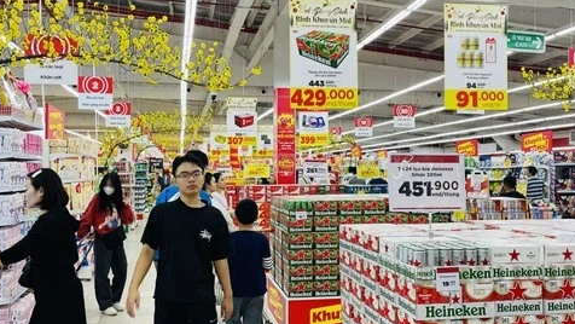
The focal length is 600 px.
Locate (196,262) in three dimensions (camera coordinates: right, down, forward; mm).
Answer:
(-533, 590, 3490)

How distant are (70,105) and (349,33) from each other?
81.2 ft

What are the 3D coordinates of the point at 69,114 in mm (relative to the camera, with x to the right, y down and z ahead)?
(-12137, -2654, 33353)

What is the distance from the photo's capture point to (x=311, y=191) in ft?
35.0

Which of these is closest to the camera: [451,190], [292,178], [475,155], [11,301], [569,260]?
[569,260]

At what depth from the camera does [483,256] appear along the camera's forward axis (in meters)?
2.70

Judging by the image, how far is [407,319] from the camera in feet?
8.80

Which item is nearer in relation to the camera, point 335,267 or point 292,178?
point 335,267

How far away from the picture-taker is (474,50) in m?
8.95

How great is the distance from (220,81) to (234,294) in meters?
3.80

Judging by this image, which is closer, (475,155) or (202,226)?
(202,226)

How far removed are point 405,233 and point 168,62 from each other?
15.3 feet

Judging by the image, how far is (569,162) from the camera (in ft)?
42.0

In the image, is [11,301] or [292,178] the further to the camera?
[292,178]

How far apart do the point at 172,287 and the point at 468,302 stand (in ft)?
5.51

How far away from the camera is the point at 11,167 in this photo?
5.62 meters

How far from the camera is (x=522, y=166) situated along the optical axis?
13.1 metres

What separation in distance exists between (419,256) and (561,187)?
1200 centimetres

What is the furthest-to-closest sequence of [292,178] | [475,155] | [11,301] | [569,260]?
1. [475,155]
2. [292,178]
3. [11,301]
4. [569,260]

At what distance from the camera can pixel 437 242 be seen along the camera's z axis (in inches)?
115

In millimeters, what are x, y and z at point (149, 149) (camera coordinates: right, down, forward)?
(-6624, -606, 28658)

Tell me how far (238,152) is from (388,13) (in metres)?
9.22

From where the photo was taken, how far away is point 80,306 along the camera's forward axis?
3698 millimetres
